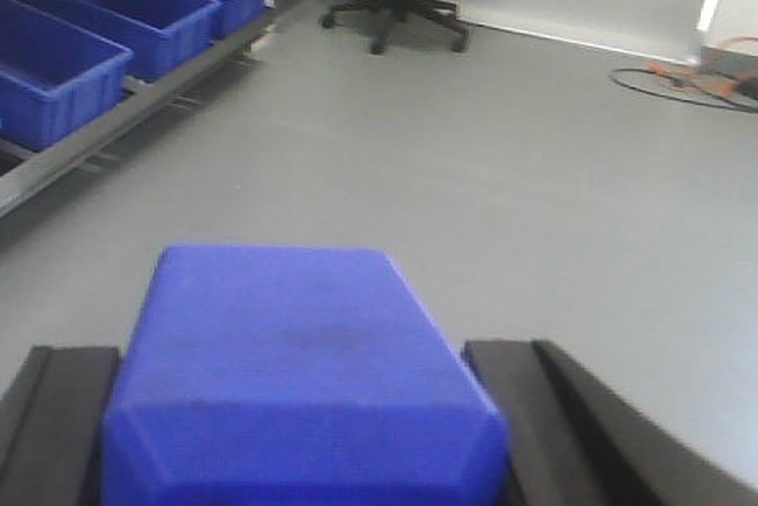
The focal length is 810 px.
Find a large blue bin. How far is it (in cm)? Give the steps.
Pixel: (301, 434)
Edges: (104, 423), (504, 423)
Span in the image = 504 - 104 = 400 px
Real span: about 4.2 cm
Depth = focal length * real span / span in the image = 810 * 4.2 / 400 = 8.5 cm
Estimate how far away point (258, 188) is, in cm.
220.6
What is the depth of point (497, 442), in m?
0.09
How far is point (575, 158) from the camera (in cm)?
249.6
